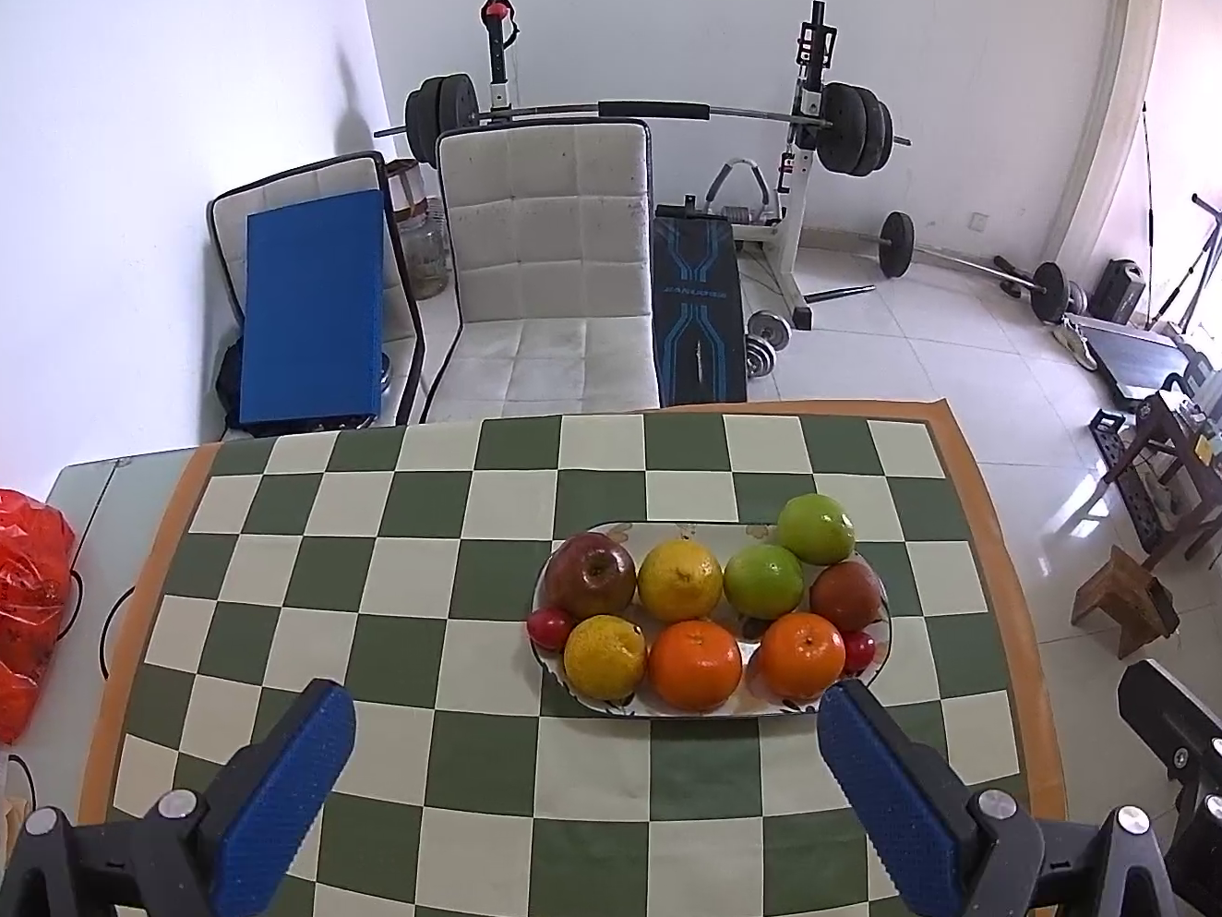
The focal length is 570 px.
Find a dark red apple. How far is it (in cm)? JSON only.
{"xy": [590, 575], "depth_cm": 38.3}
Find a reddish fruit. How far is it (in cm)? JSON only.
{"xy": [549, 625], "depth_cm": 38.2}
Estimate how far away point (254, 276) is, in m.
0.888
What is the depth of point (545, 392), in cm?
100.2
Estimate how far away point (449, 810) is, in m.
0.354
